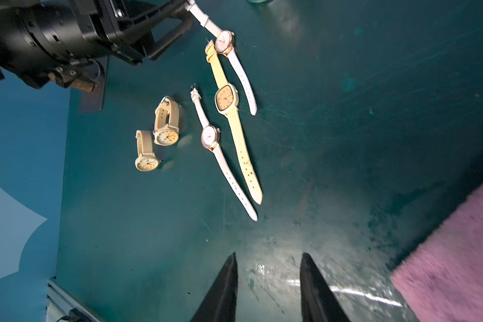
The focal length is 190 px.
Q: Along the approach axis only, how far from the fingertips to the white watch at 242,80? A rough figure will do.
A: 20 centimeters
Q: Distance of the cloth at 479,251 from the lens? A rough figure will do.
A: 11 centimeters
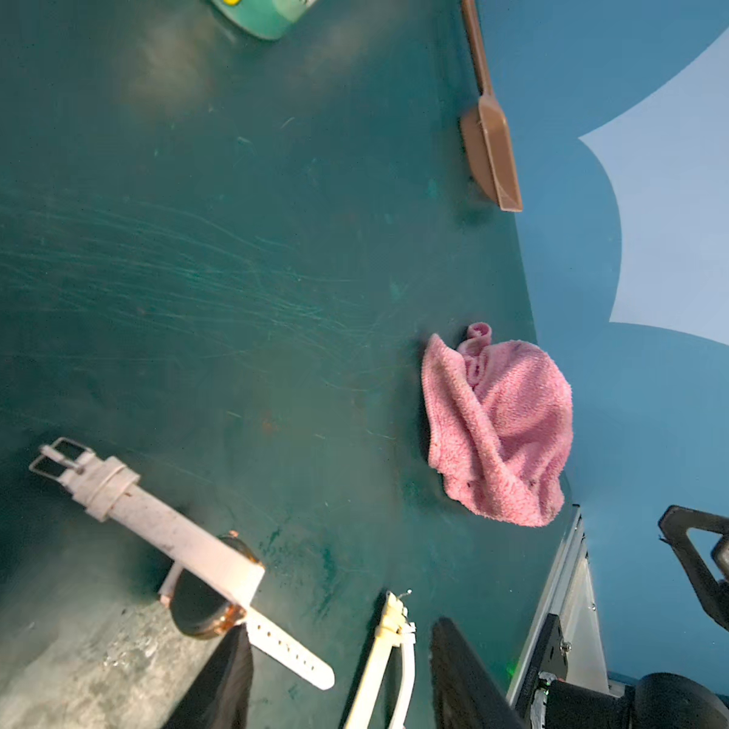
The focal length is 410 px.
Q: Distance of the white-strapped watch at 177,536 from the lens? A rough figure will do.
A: 12 centimeters
